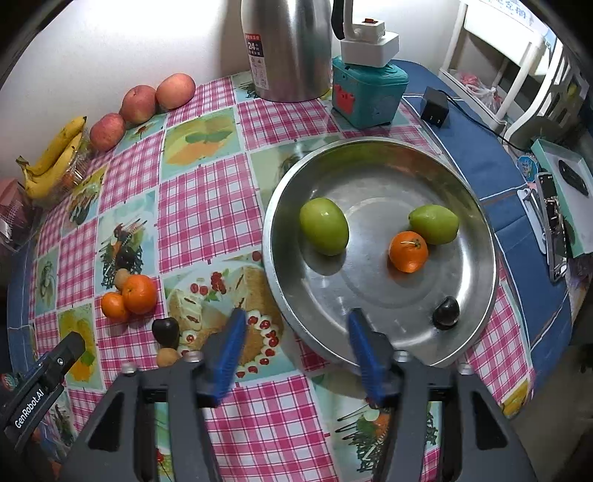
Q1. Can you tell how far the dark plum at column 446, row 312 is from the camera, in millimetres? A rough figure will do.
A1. 167 mm

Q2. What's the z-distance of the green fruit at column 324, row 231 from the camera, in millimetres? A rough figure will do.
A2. 181 mm

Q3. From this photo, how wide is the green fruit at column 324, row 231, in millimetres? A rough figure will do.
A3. 37 mm

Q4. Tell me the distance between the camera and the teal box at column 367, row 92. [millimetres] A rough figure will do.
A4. 200 mm

